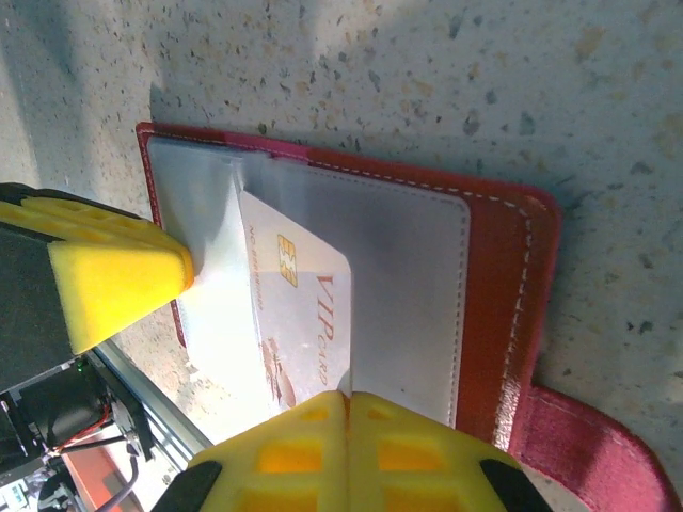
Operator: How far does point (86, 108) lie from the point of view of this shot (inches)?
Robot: 8.1
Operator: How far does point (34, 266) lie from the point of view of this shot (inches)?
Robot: 4.6
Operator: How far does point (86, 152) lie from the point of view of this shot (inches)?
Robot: 9.0
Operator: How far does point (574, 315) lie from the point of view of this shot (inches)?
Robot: 2.9
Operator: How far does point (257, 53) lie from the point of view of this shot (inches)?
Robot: 4.2
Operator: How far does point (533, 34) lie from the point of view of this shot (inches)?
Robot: 2.5
